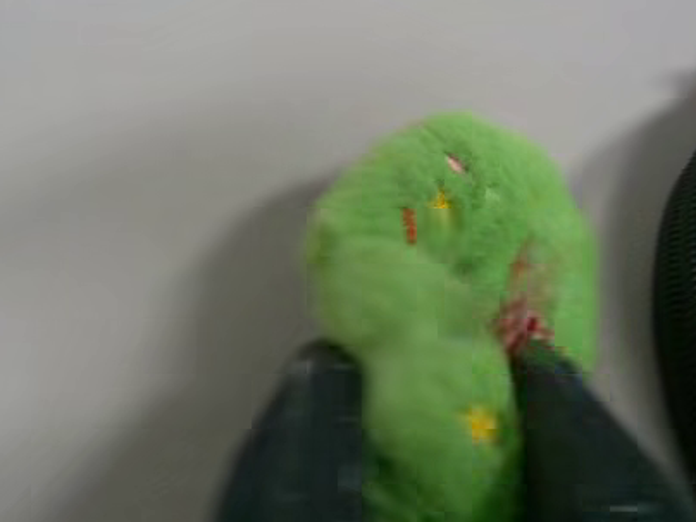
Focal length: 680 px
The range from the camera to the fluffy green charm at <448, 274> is 9.2cm.
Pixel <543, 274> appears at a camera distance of 10.0cm.
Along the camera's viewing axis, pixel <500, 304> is 9.3cm out.
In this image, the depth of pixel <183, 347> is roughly 11.5cm.
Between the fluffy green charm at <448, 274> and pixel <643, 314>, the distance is 6.1cm.
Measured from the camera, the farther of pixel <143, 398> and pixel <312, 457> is pixel <143, 398>.
